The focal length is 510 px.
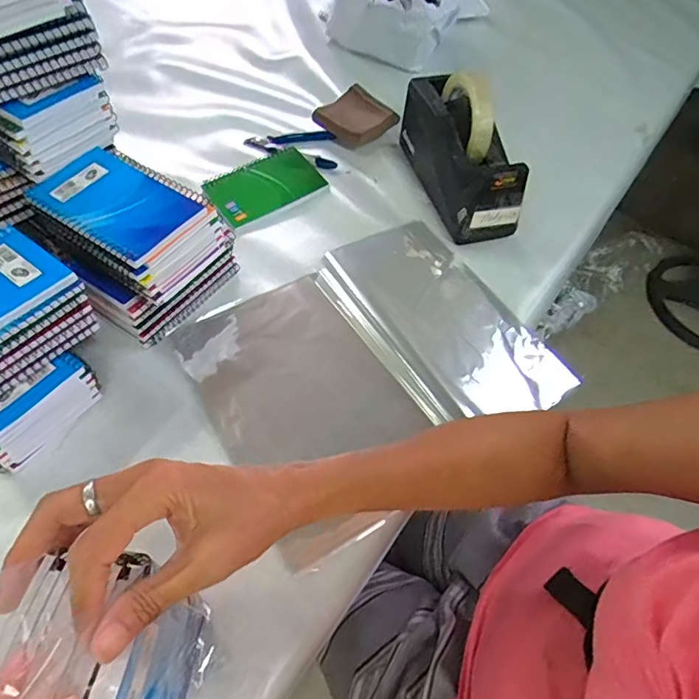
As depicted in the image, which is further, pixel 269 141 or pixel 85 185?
pixel 269 141

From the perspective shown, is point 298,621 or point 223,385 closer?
point 298,621

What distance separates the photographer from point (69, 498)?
0.819 feet

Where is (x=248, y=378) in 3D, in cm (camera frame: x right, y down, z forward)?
(-9.4, 2.7, 47.3)

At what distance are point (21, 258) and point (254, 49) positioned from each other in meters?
0.646

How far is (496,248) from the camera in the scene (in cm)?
58.5

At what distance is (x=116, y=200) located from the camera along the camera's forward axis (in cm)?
43.2

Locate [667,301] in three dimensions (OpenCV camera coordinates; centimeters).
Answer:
(110.8, -16.6, 176.8)

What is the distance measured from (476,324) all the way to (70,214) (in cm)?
38.2

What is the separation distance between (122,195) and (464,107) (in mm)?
368

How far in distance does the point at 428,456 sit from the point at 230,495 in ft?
0.436

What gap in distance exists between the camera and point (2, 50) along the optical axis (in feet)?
1.239

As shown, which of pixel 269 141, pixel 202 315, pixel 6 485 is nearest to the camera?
pixel 6 485

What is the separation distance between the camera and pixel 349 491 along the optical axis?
294mm

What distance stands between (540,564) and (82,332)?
434 millimetres

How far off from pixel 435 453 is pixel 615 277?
141.1 cm

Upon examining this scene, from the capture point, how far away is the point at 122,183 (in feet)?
1.457

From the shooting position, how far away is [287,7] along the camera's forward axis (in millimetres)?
902

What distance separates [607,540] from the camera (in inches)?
17.51

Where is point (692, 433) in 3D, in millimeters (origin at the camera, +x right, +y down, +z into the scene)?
(191, 47, 283)

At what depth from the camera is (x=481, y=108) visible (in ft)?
1.793

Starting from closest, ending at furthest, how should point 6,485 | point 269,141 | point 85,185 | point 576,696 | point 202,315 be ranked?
point 576,696
point 6,485
point 85,185
point 202,315
point 269,141

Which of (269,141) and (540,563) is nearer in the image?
(540,563)
